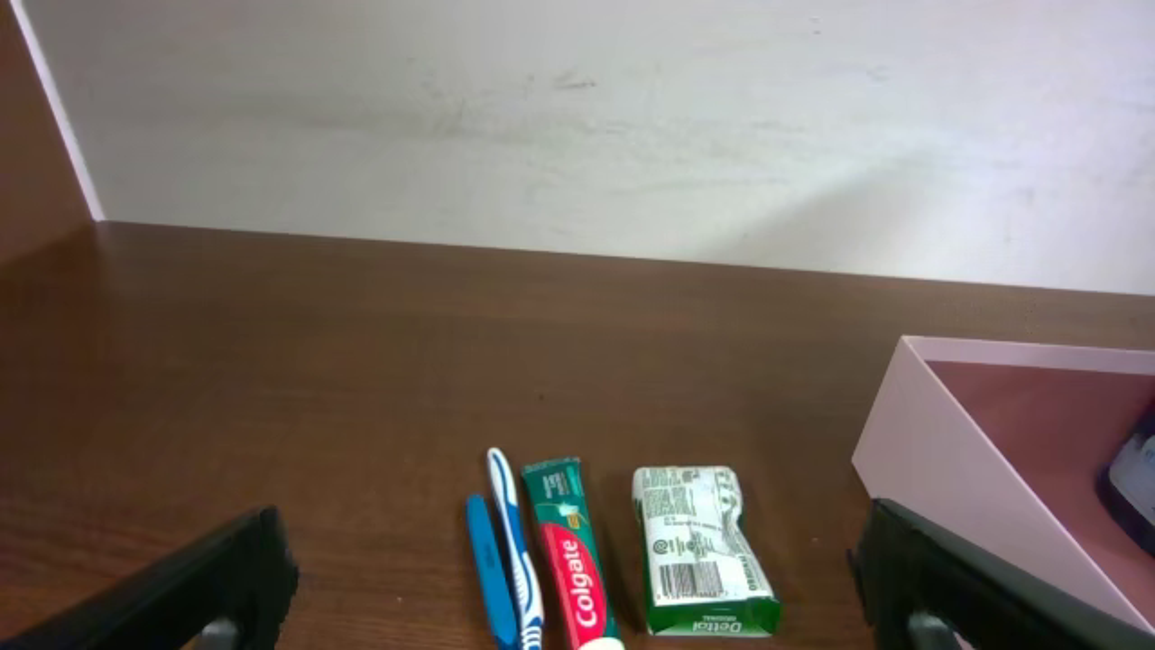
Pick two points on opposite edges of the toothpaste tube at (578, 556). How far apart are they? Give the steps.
Actual span ≈ 2.2 cm
Opposite edges: (551, 563), (597, 552)
Span in pixels = sqrt((597 - 551)^2 + (563 - 552)^2) = 47 px
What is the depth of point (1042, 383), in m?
0.327
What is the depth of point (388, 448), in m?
0.357
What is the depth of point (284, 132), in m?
0.593
